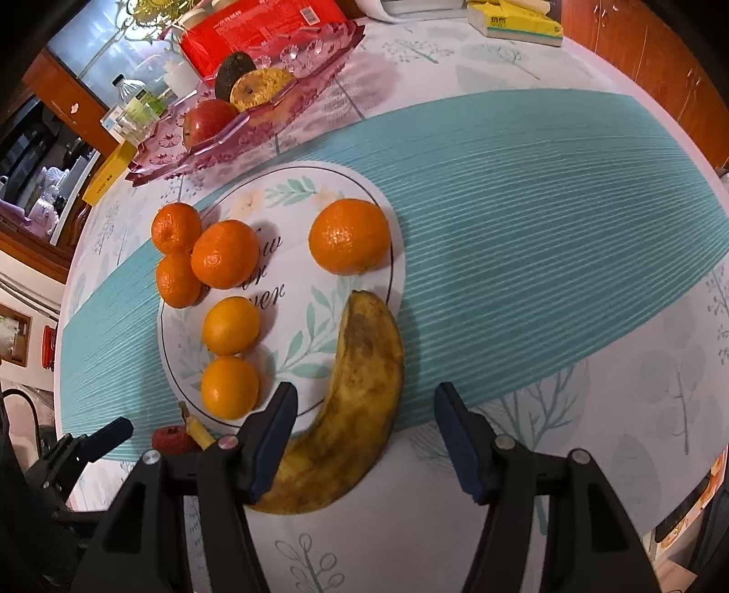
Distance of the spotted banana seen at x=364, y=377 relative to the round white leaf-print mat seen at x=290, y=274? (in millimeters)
From the round white leaf-print mat seen at x=290, y=274 to the spotted banana seen at x=364, y=377 it is 87 mm.
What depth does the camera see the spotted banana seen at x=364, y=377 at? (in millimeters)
The depth of the spotted banana seen at x=364, y=377 is 108 mm.
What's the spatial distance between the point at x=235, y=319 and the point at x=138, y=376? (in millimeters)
The distance of the point at x=235, y=319 from the point at x=138, y=376 is about 146 mm.
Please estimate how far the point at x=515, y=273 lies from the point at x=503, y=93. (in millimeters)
The point at x=515, y=273 and the point at x=503, y=93 sit about 194 mm from each other.
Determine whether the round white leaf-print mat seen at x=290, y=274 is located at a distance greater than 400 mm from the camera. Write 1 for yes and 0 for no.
0
